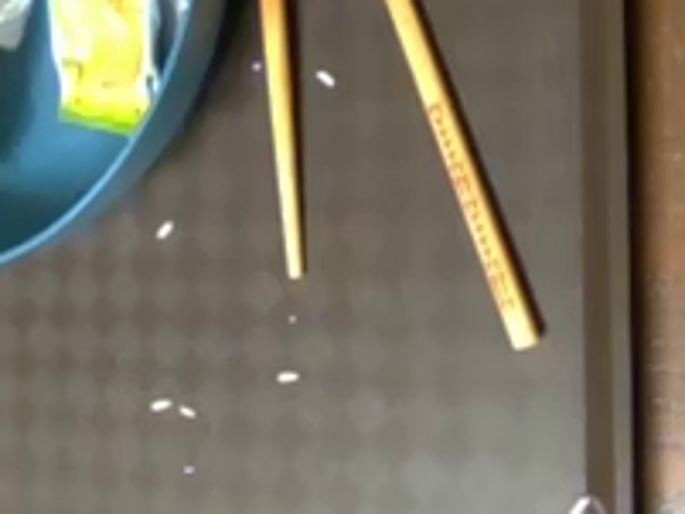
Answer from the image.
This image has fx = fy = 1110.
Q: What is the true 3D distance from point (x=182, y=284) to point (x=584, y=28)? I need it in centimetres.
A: 14.8 cm
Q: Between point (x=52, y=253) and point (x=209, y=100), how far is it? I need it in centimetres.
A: 8.1 cm
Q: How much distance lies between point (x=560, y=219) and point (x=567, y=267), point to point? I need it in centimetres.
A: 1.3 cm
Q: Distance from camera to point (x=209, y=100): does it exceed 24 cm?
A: Yes
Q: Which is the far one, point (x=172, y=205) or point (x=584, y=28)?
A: Point (x=172, y=205)
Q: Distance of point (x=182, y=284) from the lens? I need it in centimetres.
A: 35.7 cm
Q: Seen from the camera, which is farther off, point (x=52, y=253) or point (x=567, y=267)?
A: Point (x=52, y=253)
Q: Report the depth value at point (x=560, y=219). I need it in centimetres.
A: 30.3 cm
